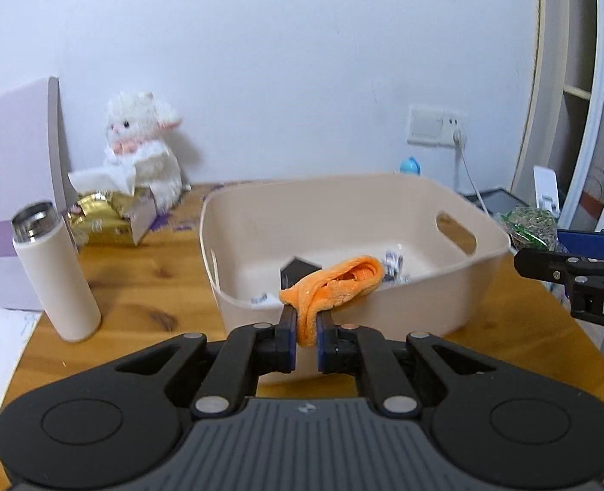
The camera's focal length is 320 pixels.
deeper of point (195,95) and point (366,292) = point (195,95)
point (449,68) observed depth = 596 mm
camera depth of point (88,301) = 298 mm
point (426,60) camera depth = 582 mm
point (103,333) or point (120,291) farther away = point (120,291)
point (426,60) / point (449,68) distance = 65 mm
